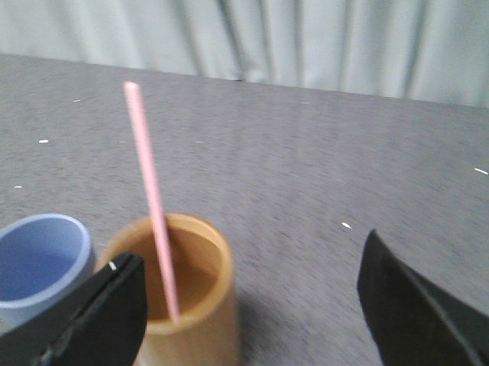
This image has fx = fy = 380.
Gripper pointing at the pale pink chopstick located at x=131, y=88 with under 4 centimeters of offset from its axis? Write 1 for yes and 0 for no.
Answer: 0
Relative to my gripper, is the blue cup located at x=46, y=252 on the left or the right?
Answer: The lateral correction needed for the blue cup located at x=46, y=252 is to the left.
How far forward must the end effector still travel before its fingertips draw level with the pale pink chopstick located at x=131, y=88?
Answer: Along the gripper's pointing direction, the pale pink chopstick located at x=131, y=88 lies ahead of the fingertips by 14.8 centimeters.
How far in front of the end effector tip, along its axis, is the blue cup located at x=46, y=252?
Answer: The along-axis distance from the fingertips to the blue cup located at x=46, y=252 works out to 17.1 centimeters.
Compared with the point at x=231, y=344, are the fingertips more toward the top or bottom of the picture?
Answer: The fingertips are closer to the top edge than the point at x=231, y=344.
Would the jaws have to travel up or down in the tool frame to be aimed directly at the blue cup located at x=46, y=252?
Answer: To aim directly at the blue cup located at x=46, y=252, the end effector must shift, in its own frame, down.
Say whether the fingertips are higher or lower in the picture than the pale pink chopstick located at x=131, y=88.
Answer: The fingertips are lower in the picture.
